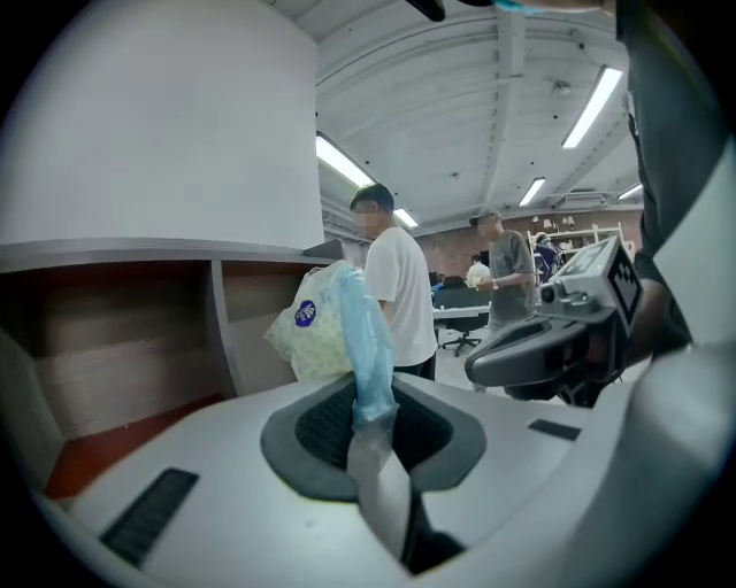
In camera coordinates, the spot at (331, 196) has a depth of 2.919m.
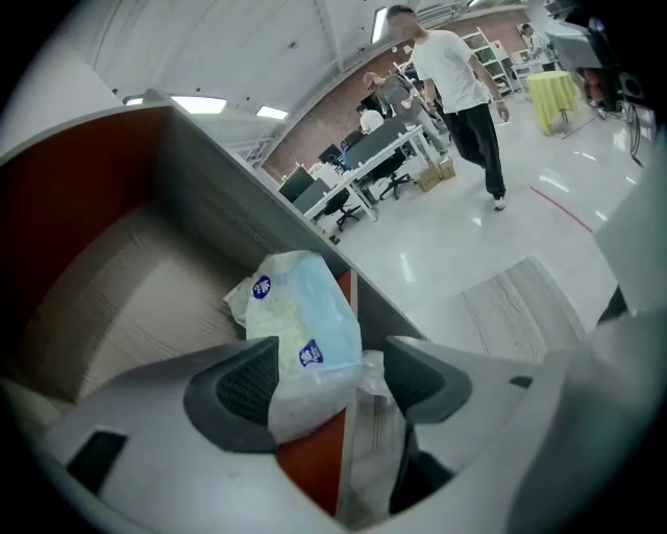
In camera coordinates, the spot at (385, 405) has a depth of 0.277m.
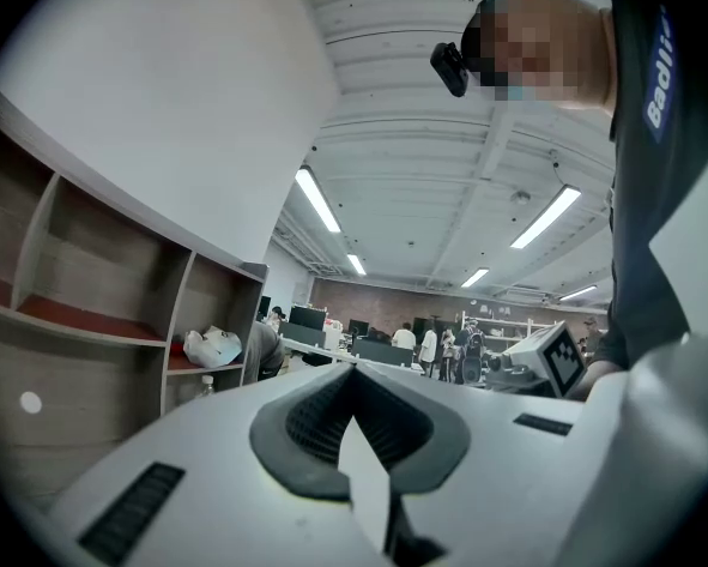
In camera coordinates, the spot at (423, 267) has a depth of 4.365m.
